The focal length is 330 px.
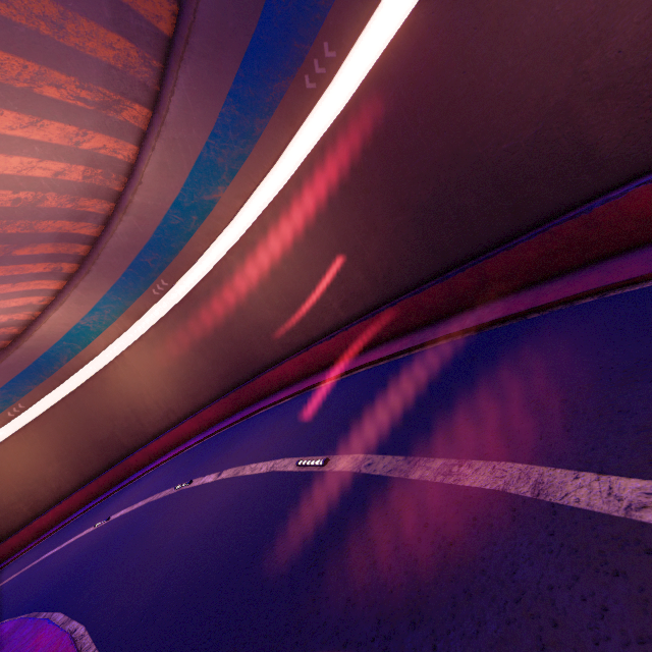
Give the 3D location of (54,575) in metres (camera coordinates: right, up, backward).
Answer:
(-10.81, -9.92, -12.98)

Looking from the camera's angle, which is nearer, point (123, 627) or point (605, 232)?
point (123, 627)

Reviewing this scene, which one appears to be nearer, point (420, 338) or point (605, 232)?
point (605, 232)

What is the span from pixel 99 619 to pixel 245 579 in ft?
15.7

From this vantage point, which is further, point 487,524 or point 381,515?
point 381,515

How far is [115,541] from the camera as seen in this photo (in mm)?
11969

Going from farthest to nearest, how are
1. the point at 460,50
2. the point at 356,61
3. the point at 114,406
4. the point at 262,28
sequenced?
the point at 114,406 → the point at 356,61 → the point at 262,28 → the point at 460,50

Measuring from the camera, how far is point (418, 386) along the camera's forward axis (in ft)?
26.2

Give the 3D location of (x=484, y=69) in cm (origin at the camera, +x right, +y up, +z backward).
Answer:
(379, 613, -780)

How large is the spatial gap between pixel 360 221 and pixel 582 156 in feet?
21.5

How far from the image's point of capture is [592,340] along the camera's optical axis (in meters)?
5.44

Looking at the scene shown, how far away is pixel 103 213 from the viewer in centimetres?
1455

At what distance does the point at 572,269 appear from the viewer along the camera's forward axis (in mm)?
8195

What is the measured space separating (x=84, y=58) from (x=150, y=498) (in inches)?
634

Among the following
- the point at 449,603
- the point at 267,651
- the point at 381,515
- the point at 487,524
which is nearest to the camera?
the point at 449,603

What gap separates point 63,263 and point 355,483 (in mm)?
18280

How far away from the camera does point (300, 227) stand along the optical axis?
13.9m

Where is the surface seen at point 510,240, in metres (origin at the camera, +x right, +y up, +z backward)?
(5.26, 2.42, -9.27)

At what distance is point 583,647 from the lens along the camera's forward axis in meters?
2.36

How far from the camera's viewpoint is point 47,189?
12.0 metres

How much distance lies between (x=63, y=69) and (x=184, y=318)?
13042mm

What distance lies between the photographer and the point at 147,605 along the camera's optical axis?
259 inches

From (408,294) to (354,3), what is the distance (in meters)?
8.31
